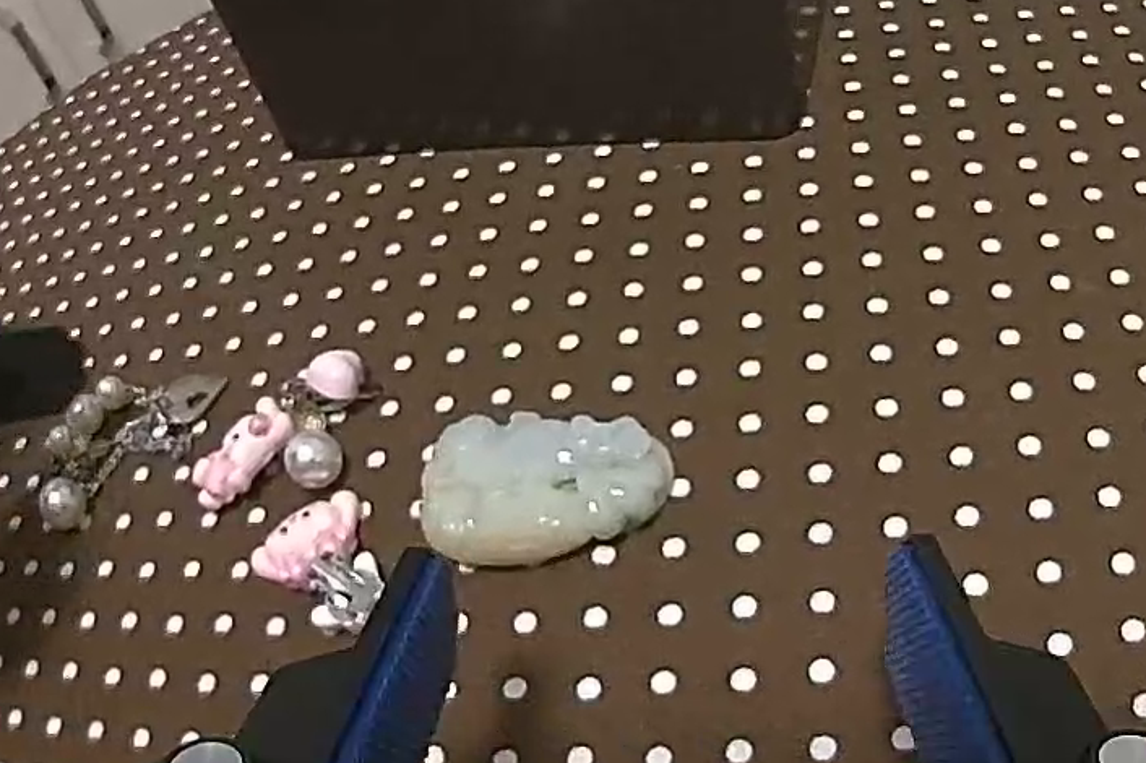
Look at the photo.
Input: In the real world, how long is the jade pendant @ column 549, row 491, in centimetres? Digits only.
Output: 4.4
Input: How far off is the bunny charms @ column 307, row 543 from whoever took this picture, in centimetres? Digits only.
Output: 17.0
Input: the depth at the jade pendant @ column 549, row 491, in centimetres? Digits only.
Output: 16.4
